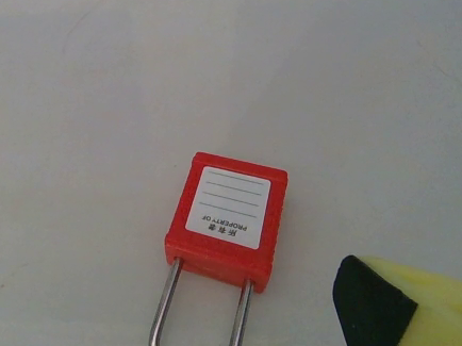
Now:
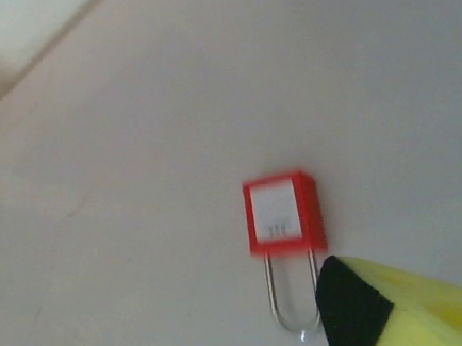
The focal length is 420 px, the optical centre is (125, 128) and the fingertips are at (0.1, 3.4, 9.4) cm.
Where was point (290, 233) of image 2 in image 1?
[240, 239]
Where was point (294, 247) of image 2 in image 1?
[234, 261]
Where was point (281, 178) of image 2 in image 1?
[257, 172]
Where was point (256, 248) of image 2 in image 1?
[177, 237]
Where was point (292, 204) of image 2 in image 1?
[259, 206]
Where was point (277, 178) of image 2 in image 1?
[251, 169]
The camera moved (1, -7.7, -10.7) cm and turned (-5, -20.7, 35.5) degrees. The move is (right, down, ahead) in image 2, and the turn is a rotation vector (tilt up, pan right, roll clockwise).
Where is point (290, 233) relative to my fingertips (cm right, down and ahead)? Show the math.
In image 1: (240, 239)
Lens distortion: small
Corrected for the turn = (240, 239) rotated by (5, 20.7, -35.5) degrees = (462, 65)
Disparity in x = 462 - 290 = 172 px
Pixels from centre = 462 - 125 = 337 px
Depth = (focal length · move right - pixels from centre · move ahead) / disparity = (420 · 1 - 337 · (-10.7)) / 172 = (420 - (-3605.9)) / 172 = 4025.9 / 172 = 23.4 cm
Right of the camera = (x - centre x) · depth / focal length = (290 - 125) · 23.4 / 420 = 9.2 cm
Down from the camera = (y - centre y) · depth / focal length = (233 - 128) · 23.4 / 420 = 5.8 cm
Offset = (right, down, depth) - fingertips = (9.2, 5.8, 23.4) - (0.1, 3.4, 9.4) = (9.1, 2.4, 14.0) cm
Between the fingers? no
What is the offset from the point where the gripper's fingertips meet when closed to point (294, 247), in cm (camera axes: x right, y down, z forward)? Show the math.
In image 1: (234, 261)
Lens distortion: small
Corrected for the turn = (234, 261) rotated by (5, 20.7, -35.5) degrees = (470, 91)
Disparity in x = 470 - 294 = 176 px
Pixels from centre = 470 - 125 = 345 px
Depth = (focal length · move right - pixels from centre · move ahead) / disparity = (420 · 1 - 345 · (-10.7)) / 176 = (420 - (-3691.5)) / 176 = 4111.5 / 176 = 23.4 cm
Right of the camera = (x - centre x) · depth / focal length = (294 - 125) · 23.4 / 420 = 9.4 cm
Down from the camera = (y - centre y) · depth / focal length = (247 - 128) · 23.4 / 420 = 6.6 cm
Offset = (right, down, depth) - fingertips = (9.4, 6.6, 23.4) - (0.1, 3.4, 9.4) = (9.3, 3.2, 14.0) cm
Between the fingers? no
